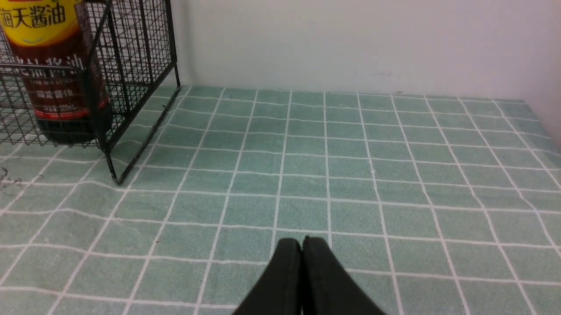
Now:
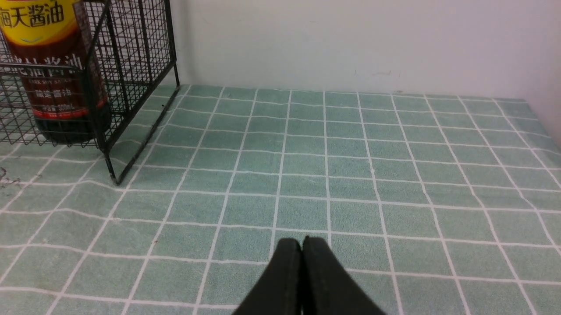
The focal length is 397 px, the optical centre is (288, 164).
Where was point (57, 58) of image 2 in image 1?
[58, 59]
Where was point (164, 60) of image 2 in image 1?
[164, 61]
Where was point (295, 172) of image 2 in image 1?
[296, 172]
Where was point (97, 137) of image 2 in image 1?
[99, 137]
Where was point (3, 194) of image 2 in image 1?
[4, 194]
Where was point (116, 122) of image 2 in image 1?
[117, 123]
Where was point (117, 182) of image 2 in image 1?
[118, 182]
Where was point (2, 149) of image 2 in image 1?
[3, 150]
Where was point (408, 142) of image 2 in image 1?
[408, 143]
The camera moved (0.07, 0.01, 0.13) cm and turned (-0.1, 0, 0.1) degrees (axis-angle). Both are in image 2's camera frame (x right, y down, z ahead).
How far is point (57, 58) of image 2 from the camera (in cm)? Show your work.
Match in image 1: (58, 59)
Lens distortion: small
Corrected for the turn = (58, 59) rotated by (0.1, 0, -0.1) degrees = (58, 59)
Disparity in x = 58 - 57 = 1 px, too small to triangulate
Depth ≈ 33.9 cm
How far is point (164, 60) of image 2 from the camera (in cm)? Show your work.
Match in image 1: (164, 61)
Lens distortion: small
Corrected for the turn = (164, 61) rotated by (0.1, 0, -0.1) degrees = (164, 60)
Disparity in x = 164 - 164 = 0 px, too small to triangulate
Depth ≈ 52.4 cm
